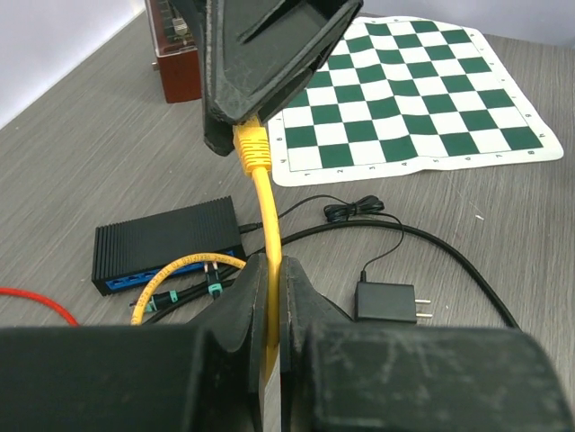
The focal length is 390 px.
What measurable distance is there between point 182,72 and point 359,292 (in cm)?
36.6

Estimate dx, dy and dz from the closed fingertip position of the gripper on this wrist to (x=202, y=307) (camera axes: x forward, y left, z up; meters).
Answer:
(0.210, 0.072, -0.066)

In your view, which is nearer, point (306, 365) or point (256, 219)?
point (306, 365)

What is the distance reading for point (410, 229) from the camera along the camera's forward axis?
394mm

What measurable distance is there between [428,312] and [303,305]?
29.0cm

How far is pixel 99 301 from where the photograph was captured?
36.5 centimetres

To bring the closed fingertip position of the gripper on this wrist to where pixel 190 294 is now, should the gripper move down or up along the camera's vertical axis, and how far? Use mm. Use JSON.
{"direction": "down", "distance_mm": 55}

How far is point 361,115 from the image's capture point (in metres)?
0.50

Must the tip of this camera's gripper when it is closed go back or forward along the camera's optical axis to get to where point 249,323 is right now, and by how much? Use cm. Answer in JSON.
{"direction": "back", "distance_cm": 6.5}

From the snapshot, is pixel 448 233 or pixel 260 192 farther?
pixel 448 233

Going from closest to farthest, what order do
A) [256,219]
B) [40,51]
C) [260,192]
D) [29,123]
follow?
[260,192], [256,219], [29,123], [40,51]

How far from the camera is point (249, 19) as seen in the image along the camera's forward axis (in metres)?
0.16

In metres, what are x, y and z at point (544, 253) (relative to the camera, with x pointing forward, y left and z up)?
(0.379, -0.248, -0.036)

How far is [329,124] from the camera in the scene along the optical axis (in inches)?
19.49

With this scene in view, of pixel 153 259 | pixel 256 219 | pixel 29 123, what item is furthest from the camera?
pixel 29 123

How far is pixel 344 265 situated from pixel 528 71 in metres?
0.41

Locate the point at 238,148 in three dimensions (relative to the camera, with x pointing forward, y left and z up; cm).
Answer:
(16.4, 2.1, 2.9)

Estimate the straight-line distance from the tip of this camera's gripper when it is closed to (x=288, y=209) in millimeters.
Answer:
237

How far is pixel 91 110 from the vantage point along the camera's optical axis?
53.3cm

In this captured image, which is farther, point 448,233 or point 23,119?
point 23,119

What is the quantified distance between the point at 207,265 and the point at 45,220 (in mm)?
213

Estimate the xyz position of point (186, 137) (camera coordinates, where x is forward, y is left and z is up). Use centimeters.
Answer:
(49.3, 12.9, 10.0)

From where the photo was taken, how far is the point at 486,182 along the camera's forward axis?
43.3cm

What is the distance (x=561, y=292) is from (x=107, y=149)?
1.701 ft

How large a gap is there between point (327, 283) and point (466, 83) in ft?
1.17

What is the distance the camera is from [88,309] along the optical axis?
36.2cm

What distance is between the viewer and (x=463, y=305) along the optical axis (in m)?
0.35
